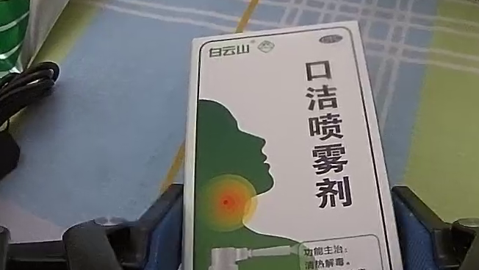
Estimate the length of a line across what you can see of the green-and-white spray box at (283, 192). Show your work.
Physical size ~ 4.9 cm
Edges: (186, 192), (389, 192)
Size in the image = 389 - 186 = 203 px
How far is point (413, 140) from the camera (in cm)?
18.3
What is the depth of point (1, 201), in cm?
18.2
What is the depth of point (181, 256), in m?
0.121
